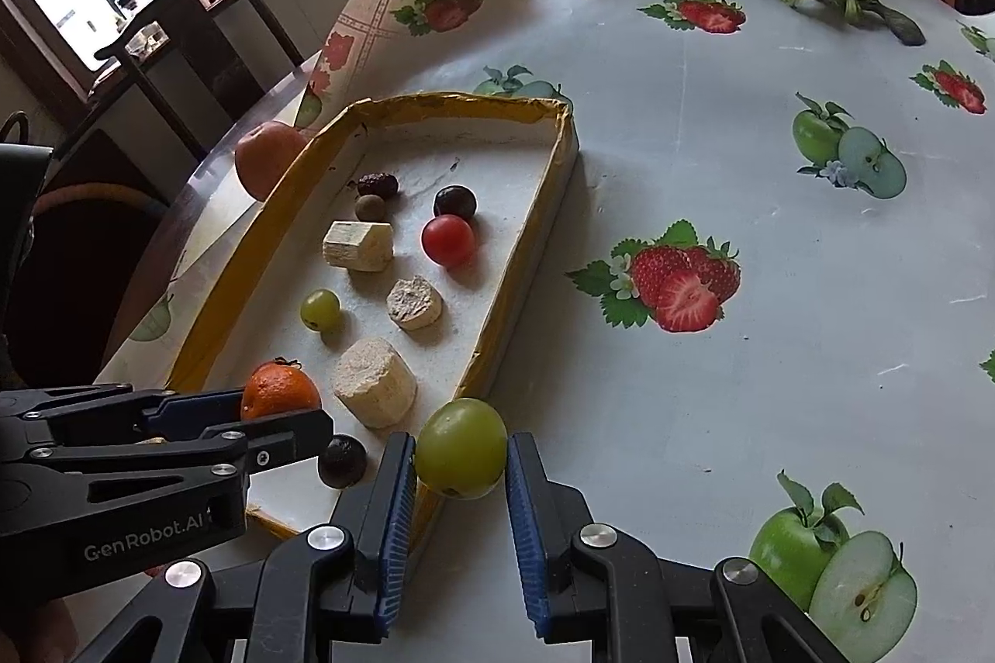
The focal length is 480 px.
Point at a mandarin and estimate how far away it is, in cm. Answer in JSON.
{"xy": [280, 389], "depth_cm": 17.5}
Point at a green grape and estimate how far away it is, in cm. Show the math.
Pixel: (462, 447)
Edge pixels: (457, 498), (465, 398)
Size in pixels = √((465 - 457)² + (498 - 398)²) = 100 px
Physical size ≈ 2.6 cm
Depth = focal length × physical size / size in pixels = 480 × 2.6 / 100 = 12.5 cm
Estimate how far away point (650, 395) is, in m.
0.206
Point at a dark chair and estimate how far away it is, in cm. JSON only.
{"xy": [189, 23], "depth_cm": 87.4}
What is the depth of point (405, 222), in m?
0.320
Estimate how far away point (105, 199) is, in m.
1.002
